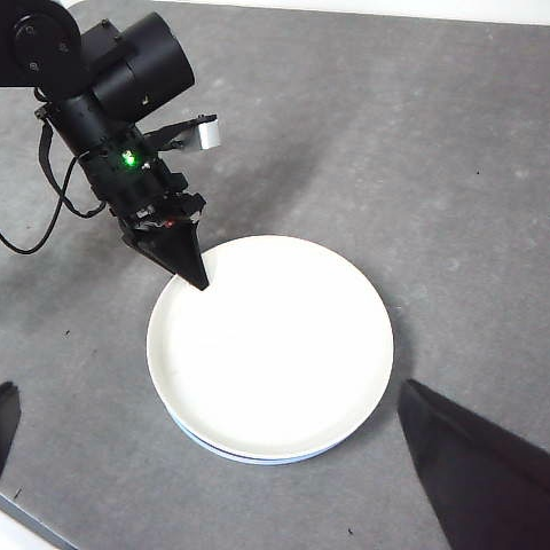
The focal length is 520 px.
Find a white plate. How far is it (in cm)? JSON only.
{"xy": [272, 360], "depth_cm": 45.0}
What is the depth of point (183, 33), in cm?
83.7
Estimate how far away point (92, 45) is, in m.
0.365
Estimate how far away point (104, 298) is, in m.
0.544
